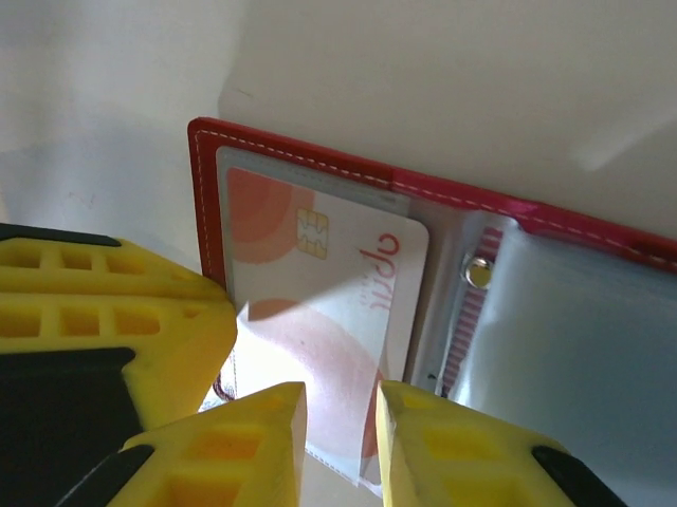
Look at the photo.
Gripper needs to face the card holder at (x=476, y=226). What's the shift across and up/down? Measure in metres. No need to be exact.
right: 0.02 metres; up: 0.04 metres
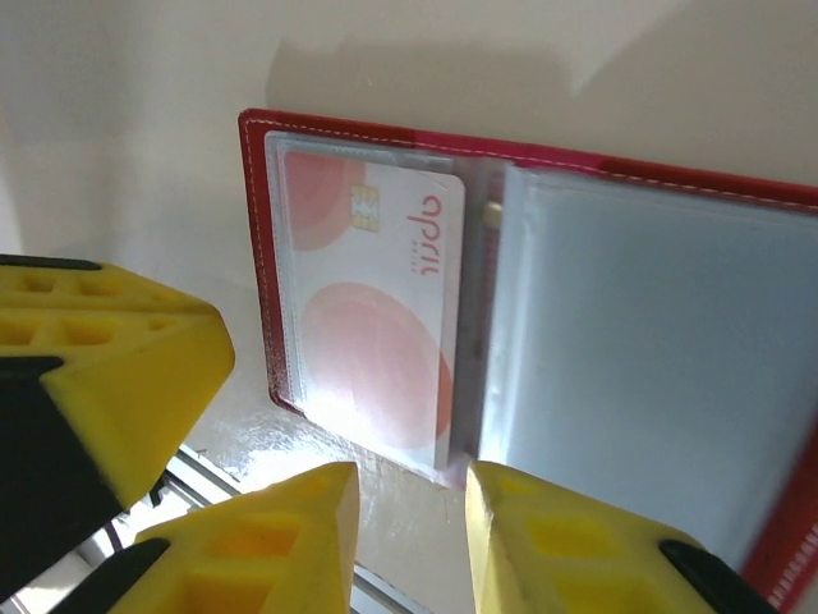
Gripper needs to face the card at (x=371, y=280). What's the shift across and up/down? Measure in metres. No need to be exact.
left: 0.01 metres; up: 0.02 metres
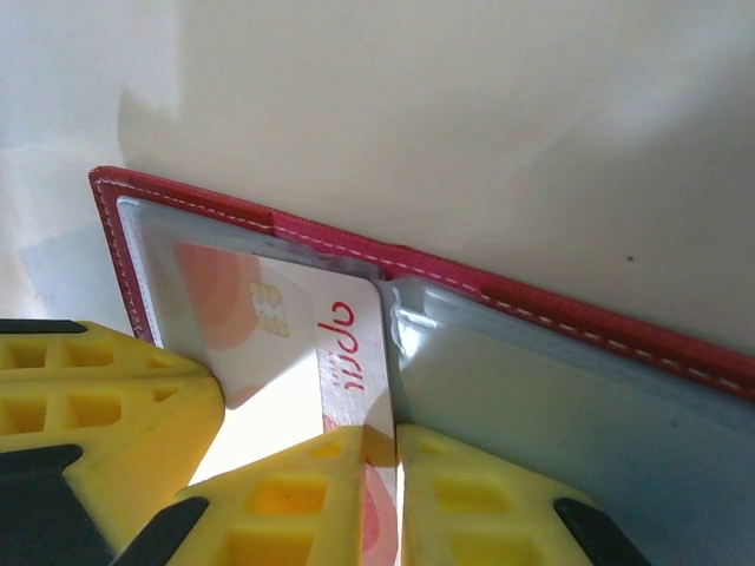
Gripper needs to face the red-marked card at (x=291, y=333). What's the shift across and up/down? Measure in metres. No need to be exact.
left: 0.02 metres; up: 0.02 metres
